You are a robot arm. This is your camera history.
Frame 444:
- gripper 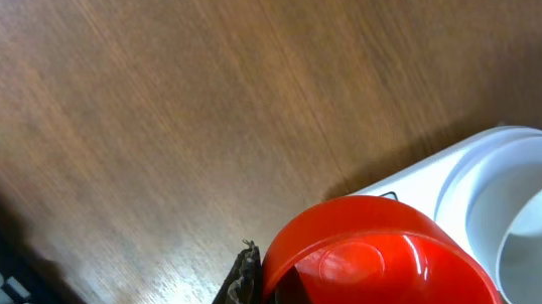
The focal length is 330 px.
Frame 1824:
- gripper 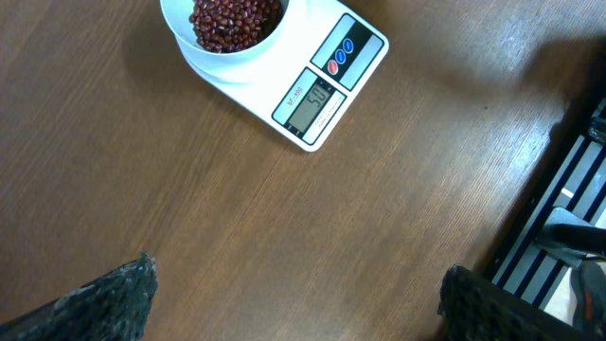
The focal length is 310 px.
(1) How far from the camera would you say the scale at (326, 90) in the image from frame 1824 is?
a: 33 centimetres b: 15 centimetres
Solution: a: 33 centimetres
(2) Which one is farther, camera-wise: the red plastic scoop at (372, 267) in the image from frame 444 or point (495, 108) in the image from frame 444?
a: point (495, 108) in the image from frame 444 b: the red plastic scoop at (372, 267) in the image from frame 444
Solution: a: point (495, 108) in the image from frame 444
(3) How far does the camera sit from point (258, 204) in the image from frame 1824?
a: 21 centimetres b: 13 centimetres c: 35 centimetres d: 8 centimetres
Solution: c: 35 centimetres
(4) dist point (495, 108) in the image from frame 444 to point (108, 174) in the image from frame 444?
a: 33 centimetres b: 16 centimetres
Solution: a: 33 centimetres
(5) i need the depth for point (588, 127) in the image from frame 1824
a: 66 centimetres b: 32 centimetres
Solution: b: 32 centimetres
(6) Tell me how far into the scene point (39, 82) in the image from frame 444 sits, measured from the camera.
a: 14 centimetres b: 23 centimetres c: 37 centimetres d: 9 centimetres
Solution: b: 23 centimetres
